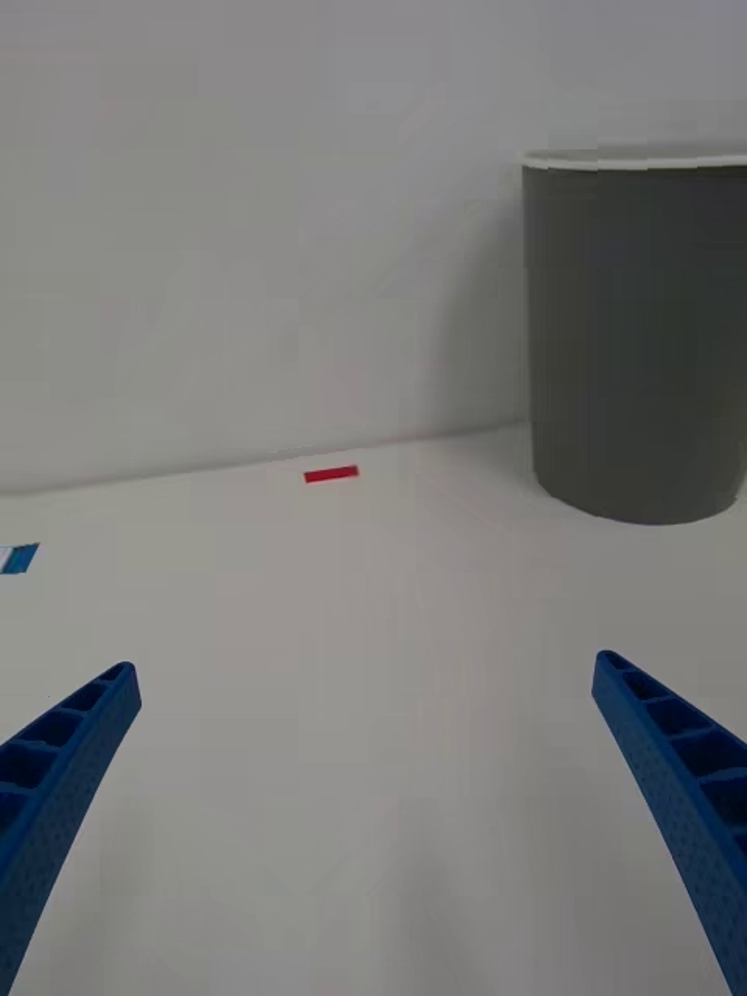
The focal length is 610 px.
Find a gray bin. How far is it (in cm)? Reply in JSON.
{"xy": [638, 302], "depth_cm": 34.4}
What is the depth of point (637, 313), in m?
0.347
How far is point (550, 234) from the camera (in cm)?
36.3
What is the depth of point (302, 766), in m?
0.282
